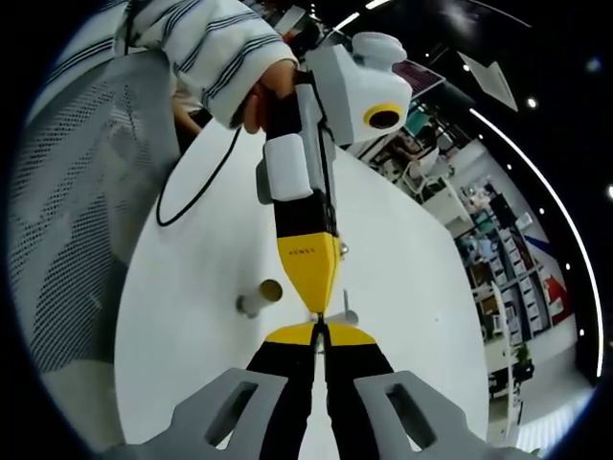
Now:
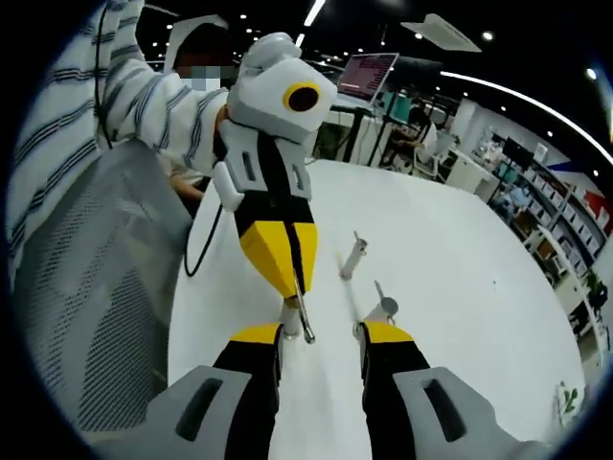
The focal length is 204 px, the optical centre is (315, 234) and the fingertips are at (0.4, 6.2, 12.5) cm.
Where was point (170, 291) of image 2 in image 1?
[134, 231]
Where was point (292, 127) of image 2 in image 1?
[348, 133]
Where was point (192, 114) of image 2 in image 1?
[234, 48]
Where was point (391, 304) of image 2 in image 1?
[353, 317]
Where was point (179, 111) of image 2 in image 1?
[219, 37]
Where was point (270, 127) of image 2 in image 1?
[334, 121]
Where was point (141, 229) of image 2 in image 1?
[123, 142]
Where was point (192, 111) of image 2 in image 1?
[236, 45]
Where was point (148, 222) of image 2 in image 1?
[133, 138]
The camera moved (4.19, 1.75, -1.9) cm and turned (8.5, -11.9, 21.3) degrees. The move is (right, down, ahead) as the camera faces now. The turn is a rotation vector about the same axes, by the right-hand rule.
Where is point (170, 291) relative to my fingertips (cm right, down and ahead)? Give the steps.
Match in image 1: (134, 231)
Lens distortion: too large to triangulate
Estimated depth ≈ 21.0 cm
Right of the camera ≈ -19.0 cm
Down from the camera ≈ 7.5 cm
From the fingertips = (right, down, depth) - fingertips = (-19.0, 7.5, 21.0) - (0.4, 6.2, 12.5) = (-19.4, 1.3, 8.5) cm
Between the fingers? no
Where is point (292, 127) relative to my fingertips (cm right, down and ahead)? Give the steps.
Match in image 1: (348, 133)
Lens distortion: small
With the camera's turn undone = (348, 133) rotated by (-8.5, 11.9, -21.3) degrees = (356, 153)
Shift in x = 356 - 292 = 64 px
Pixels from centre = 356 - 315 = 41 px
Depth = (focal length · move right - pixels from centre · move ahead) / shift = (204 · 4.19 - 41 · (-1.9)) / 64 = (854.76 - (-77.9)) / 64 = 932.66 / 64 = 14.6 cm
Right of the camera ≈ -1.9 cm
Down from the camera ≈ -8.5 cm
From the fingertips = (right, down, depth) - fingertips = (-1.9, -8.5, 14.6) - (0.4, 6.2, 12.5) = (-2.3, -14.7, 2.1) cm
Between the fingers? no
